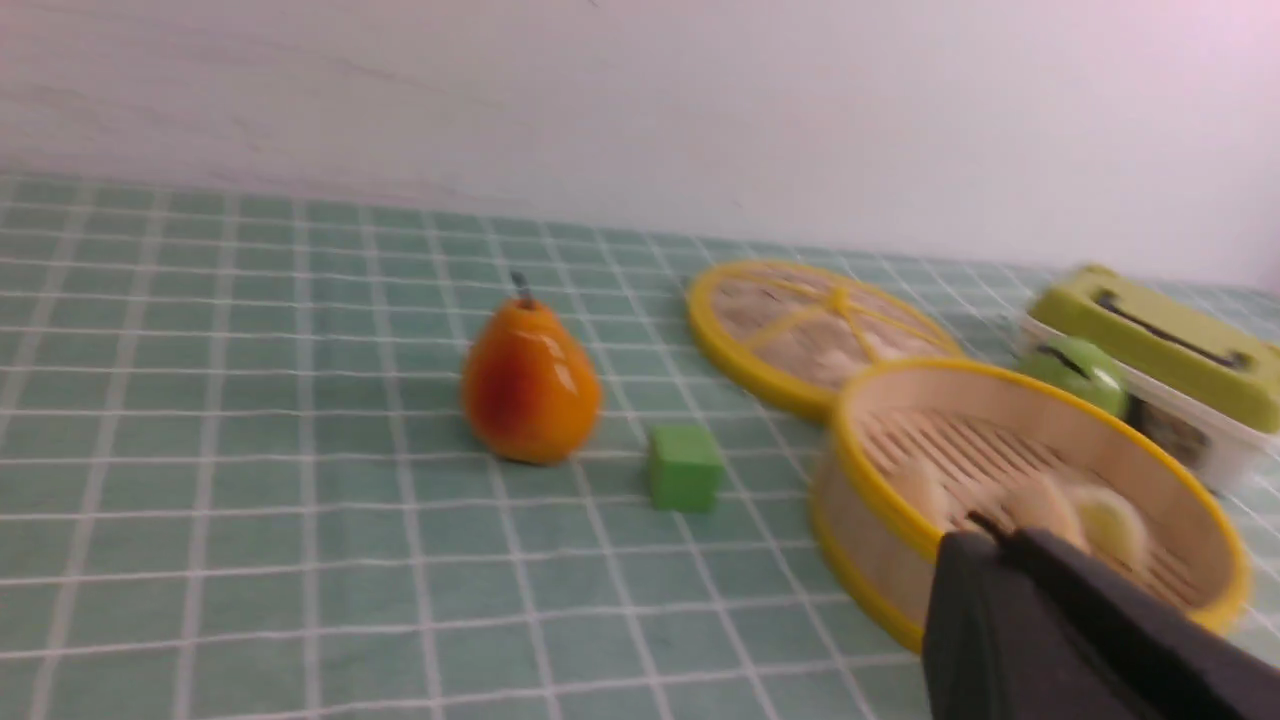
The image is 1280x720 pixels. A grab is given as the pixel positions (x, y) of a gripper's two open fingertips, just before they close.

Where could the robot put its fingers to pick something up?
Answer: [[625, 439], [722, 529]]

